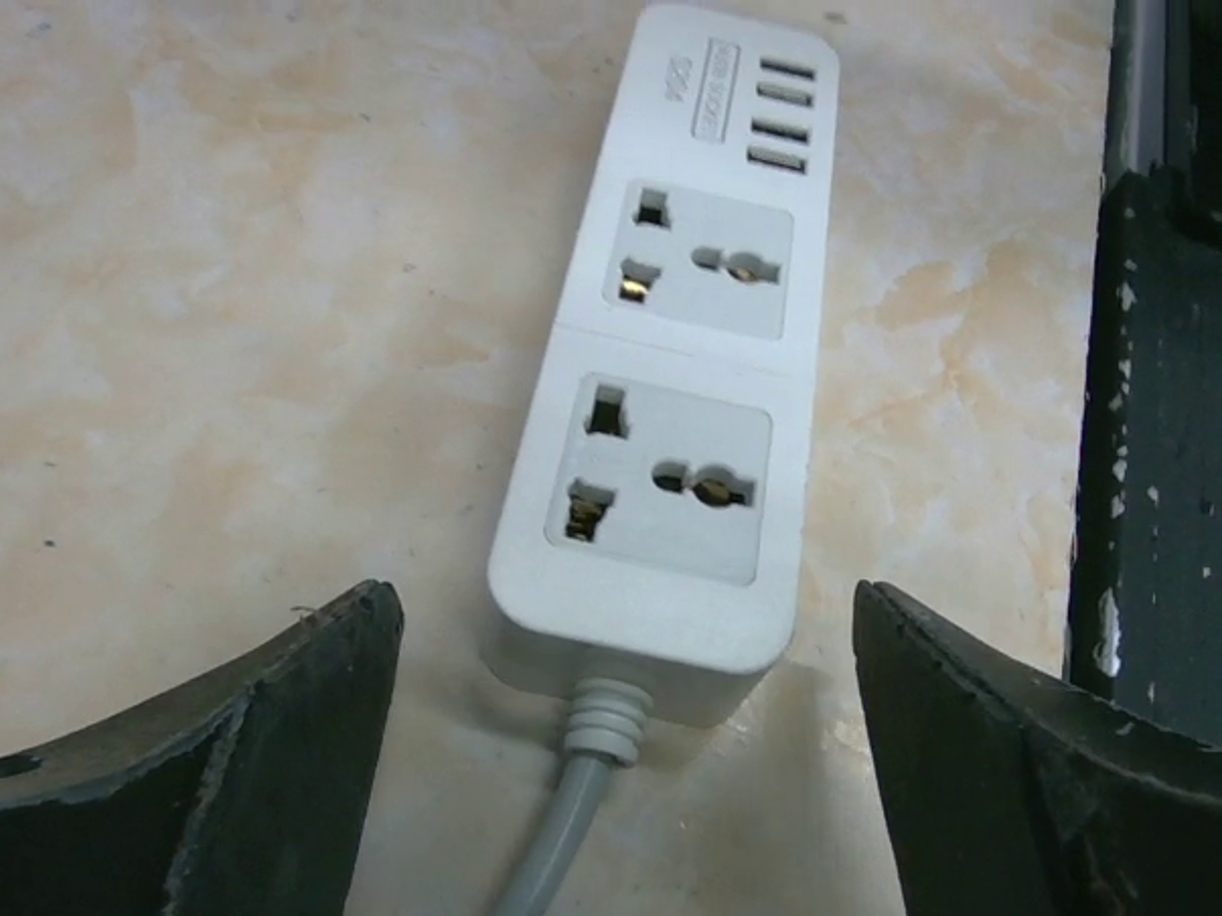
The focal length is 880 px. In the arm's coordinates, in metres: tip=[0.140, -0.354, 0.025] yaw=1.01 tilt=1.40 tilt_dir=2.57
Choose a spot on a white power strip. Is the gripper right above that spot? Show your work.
White power strip: pixel (653, 515)
Going straight down, the gripper lands at: (622, 599)
Error right in the picture ≈ 0.003 m
Error up in the picture ≈ 0.008 m
Picture right, in the arm's axes = (cos(yaw), sin(yaw)) = (cos(1.01), sin(1.01)) = (0.532, 0.847)
Picture up, in the arm's axes = (-sin(yaw), cos(yaw)) = (-0.847, 0.532)
Move = error right · picture right + error up · picture up = 0.003 · (0.532, 0.847) + 0.008 · (-0.847, 0.532) = (-0.005, 0.007) m
Goal = tip + move = (0.140, -0.354) + (-0.005, 0.007) = (0.135, -0.347) m
Distance to move = √((-0.005)² + 0.007²) = 0.009 m
Lined up (within 0.02 m)? 0.009 < 0.02, so yes
